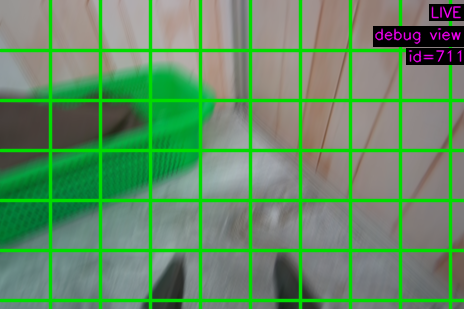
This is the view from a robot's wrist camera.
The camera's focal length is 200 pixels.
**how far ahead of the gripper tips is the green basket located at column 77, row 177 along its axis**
0.130 m along the approach axis.

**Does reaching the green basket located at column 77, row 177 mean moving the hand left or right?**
Left, as far as I can tell.

